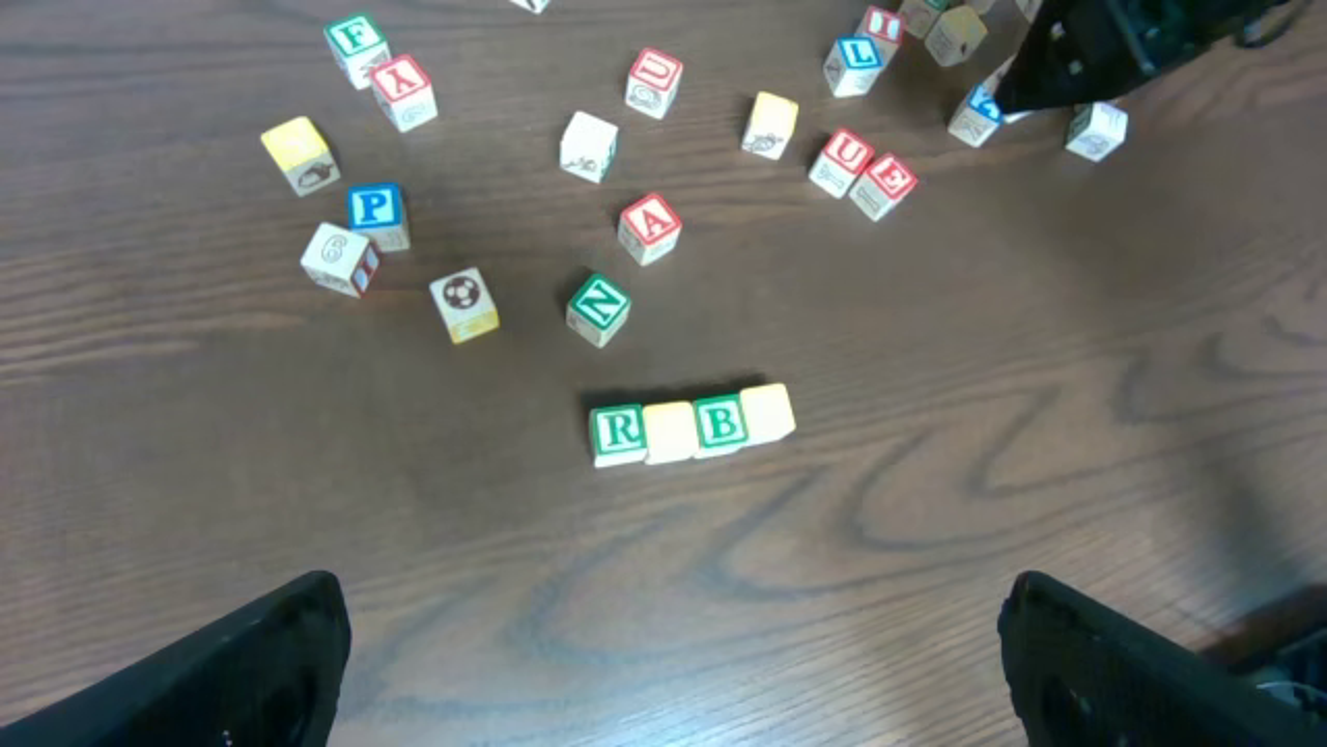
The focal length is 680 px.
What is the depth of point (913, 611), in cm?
41.8
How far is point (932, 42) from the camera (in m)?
0.558
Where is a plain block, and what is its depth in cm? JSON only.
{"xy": [463, 299], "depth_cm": 40.0}
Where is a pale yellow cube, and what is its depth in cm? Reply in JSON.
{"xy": [768, 405], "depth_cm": 41.0}
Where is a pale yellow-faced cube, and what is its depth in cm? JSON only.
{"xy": [670, 418], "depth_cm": 39.7}
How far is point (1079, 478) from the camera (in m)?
0.465
